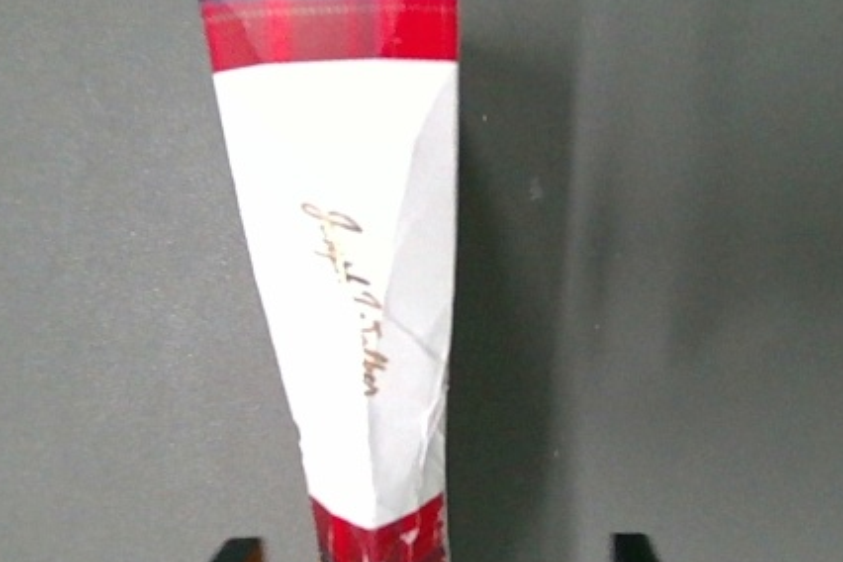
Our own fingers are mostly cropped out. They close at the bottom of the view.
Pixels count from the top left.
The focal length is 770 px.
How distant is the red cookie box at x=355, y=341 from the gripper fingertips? Roughly 2.5 inches.
